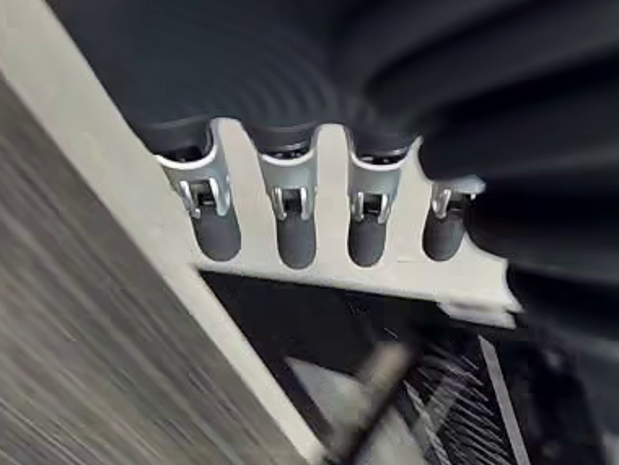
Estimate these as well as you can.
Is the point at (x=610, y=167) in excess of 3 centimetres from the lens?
Yes
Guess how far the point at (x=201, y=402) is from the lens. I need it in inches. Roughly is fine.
Approximately 36 inches
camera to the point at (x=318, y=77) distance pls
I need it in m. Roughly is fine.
Approximately 0.08 metres
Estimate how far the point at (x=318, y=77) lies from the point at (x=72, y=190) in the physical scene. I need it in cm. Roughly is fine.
Approximately 75 centimetres
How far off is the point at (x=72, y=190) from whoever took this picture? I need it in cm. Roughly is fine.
Approximately 76 centimetres
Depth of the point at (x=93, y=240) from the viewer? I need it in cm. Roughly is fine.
Approximately 78 centimetres
